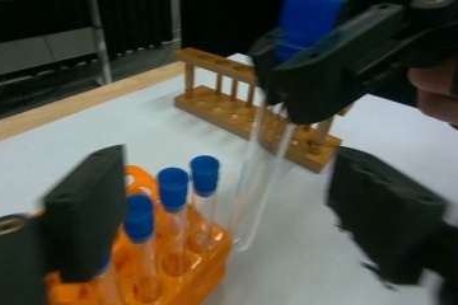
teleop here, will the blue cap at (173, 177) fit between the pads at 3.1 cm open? yep
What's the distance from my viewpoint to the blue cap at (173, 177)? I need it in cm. The z-distance from the camera to the blue cap at (173, 177) is 13.7 cm.
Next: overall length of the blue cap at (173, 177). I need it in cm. At its longest, the blue cap at (173, 177) measures roughly 2.2 cm.
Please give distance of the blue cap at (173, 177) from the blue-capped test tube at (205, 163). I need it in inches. Going straight from the blue cap at (173, 177) to the blue-capped test tube at (205, 163) covers 0.8 in.
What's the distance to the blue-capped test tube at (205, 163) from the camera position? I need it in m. From the lens, the blue-capped test tube at (205, 163) is about 0.150 m away.
